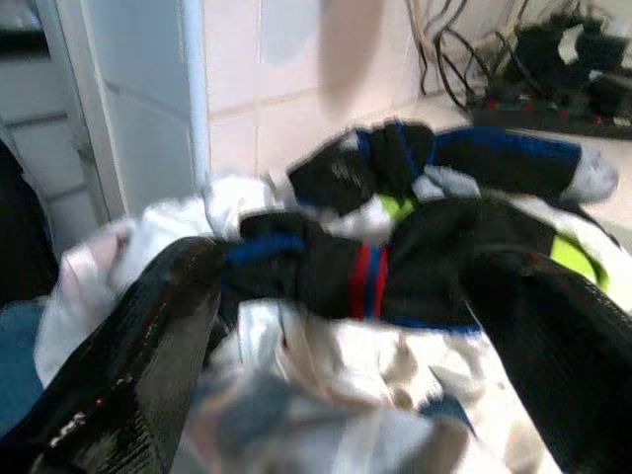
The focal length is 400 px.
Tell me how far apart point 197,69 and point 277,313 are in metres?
0.193

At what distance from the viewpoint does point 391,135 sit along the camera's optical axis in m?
0.259

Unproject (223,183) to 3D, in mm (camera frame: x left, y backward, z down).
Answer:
(67, -302, -35)

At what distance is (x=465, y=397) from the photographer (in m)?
0.194

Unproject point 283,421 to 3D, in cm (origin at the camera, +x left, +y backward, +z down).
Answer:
(1.3, -17.5, 8.5)

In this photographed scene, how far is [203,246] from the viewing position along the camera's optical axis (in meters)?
0.092

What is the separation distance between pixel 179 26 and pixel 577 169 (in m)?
0.278

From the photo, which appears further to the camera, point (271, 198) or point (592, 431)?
point (271, 198)

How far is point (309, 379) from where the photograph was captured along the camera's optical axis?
0.646 ft

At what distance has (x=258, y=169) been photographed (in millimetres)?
395

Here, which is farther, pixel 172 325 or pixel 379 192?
pixel 379 192

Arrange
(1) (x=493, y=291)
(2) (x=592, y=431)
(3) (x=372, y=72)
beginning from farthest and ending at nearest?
(3) (x=372, y=72)
(1) (x=493, y=291)
(2) (x=592, y=431)

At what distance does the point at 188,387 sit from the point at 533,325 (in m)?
0.068

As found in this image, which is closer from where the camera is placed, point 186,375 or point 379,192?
point 186,375

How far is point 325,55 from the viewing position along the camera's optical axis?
399mm

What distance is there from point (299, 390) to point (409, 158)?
0.154 m

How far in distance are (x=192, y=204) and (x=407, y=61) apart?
38.8 centimetres

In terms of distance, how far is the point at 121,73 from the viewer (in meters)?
0.347

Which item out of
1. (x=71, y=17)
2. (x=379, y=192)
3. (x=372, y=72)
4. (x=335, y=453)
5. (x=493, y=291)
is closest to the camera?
(x=493, y=291)

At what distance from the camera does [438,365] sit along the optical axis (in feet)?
0.649

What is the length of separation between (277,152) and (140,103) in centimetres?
13.3

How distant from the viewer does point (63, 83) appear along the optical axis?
0.384 meters

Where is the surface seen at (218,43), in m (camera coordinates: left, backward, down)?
(0.070, -0.297, -0.139)
